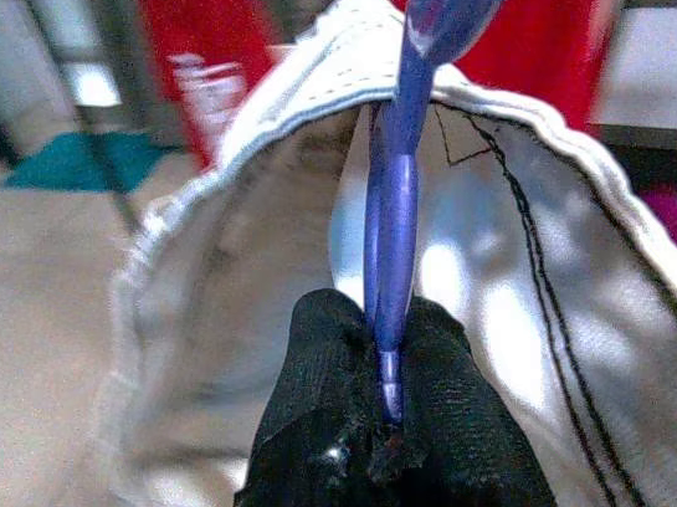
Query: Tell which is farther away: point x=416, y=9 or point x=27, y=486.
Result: point x=27, y=486
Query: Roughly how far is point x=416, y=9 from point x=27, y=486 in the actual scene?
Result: approximately 107.9cm
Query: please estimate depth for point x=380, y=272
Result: approximately 7.9cm
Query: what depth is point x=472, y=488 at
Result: approximately 5.6cm
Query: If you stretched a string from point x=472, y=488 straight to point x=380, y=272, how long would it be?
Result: approximately 3.4cm
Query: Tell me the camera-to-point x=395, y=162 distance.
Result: approximately 7.4cm
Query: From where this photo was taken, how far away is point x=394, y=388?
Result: approximately 7.3cm
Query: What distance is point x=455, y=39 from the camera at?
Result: approximately 6.1cm
